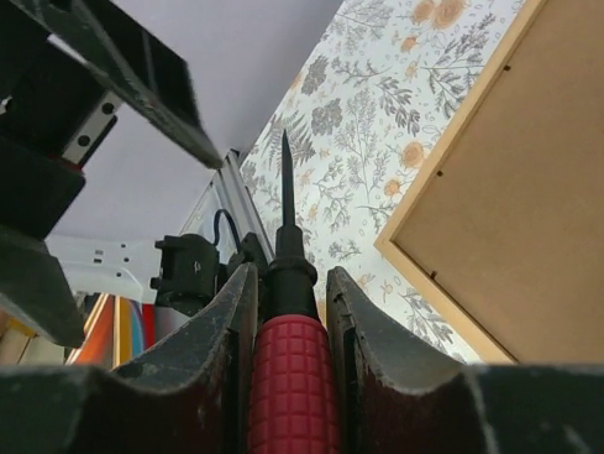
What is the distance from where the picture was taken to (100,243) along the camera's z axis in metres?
0.531

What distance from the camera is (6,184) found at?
217 millimetres

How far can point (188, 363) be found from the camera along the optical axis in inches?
3.14

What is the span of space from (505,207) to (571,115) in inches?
3.21

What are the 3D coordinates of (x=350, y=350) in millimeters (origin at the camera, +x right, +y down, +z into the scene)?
(9, 24, 96)

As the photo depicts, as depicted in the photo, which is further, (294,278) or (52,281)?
(52,281)

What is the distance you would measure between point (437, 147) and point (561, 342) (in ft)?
0.666

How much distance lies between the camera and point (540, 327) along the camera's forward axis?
33.5 cm

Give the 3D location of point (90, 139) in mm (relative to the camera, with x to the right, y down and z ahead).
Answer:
(-104, -43, 235)

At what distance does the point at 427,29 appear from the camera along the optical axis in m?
0.522

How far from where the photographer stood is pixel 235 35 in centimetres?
73.2

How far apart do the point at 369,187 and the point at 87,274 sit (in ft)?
1.042

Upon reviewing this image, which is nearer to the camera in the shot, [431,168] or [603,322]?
[603,322]

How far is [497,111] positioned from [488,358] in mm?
204

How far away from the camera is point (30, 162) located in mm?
217

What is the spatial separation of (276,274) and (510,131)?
324mm

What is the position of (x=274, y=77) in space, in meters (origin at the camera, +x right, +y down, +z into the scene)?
(-0.045, -0.247, 0.796)

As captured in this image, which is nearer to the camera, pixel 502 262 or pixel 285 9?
pixel 502 262

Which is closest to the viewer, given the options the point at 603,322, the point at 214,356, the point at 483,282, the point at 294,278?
the point at 214,356

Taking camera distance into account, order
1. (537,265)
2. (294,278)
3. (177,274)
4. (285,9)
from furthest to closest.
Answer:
(285,9) > (177,274) > (537,265) > (294,278)

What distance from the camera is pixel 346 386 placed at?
0.101 m

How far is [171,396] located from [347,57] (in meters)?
0.640

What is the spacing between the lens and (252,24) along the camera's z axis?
0.729 meters
